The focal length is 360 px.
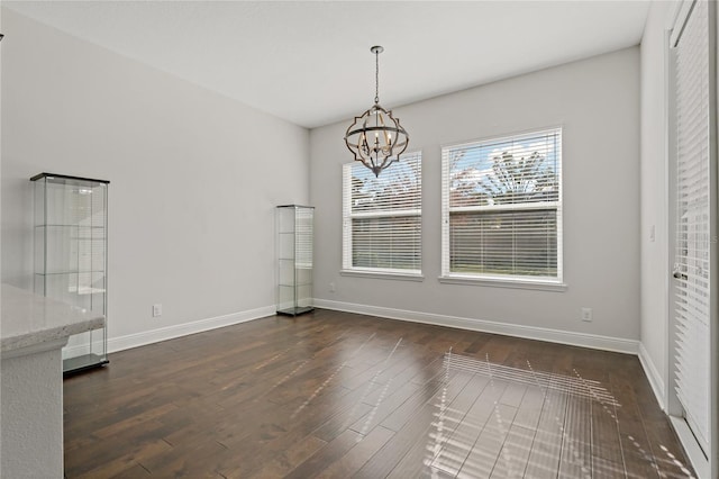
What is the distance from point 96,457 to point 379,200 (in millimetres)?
4108

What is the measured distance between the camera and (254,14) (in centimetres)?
293

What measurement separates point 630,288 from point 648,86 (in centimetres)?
178

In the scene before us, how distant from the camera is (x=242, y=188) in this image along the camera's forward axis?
4.80m

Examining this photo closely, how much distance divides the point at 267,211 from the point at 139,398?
3072 millimetres

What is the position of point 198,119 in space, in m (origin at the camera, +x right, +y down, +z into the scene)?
(-1.90, -1.41, 4.28)

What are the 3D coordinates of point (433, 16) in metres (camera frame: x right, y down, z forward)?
(0.60, -1.83, 2.97)

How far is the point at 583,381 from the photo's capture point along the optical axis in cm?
275

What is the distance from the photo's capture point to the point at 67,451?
6.04 feet

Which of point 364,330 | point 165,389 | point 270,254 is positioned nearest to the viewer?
point 165,389

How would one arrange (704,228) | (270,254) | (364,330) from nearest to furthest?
1. (704,228)
2. (364,330)
3. (270,254)

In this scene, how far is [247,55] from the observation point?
11.7ft

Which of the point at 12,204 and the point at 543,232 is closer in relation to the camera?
the point at 12,204

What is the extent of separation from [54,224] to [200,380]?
1.85 m

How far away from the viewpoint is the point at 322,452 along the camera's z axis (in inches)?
73.1

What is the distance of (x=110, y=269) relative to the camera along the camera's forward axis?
11.4ft

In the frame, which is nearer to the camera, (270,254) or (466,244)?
(466,244)

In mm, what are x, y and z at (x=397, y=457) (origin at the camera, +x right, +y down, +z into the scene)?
(189, 1091, 1823)

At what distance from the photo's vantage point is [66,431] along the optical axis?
2.03 meters

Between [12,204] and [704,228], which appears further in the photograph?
[12,204]

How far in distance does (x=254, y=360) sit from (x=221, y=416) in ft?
3.35

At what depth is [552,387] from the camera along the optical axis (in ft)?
8.72

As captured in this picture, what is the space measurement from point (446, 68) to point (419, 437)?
3497 mm
